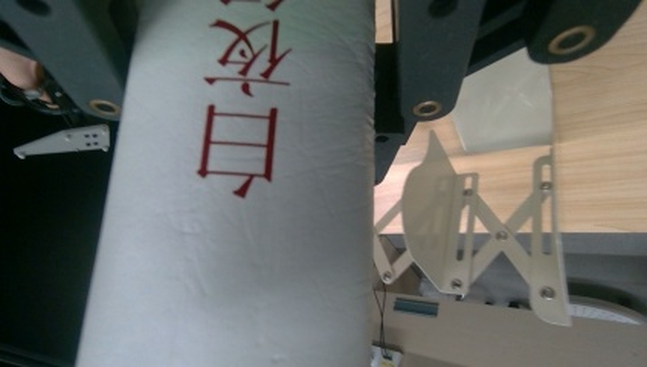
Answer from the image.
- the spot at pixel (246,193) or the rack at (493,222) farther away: The rack at (493,222).
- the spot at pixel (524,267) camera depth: 10.6 inches.
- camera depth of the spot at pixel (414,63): 2.4 inches.
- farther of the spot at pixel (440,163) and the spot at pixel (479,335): The spot at pixel (479,335).
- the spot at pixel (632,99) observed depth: 10.3 inches.
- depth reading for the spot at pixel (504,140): 13.1 inches.
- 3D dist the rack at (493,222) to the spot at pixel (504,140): 3.4 inches.
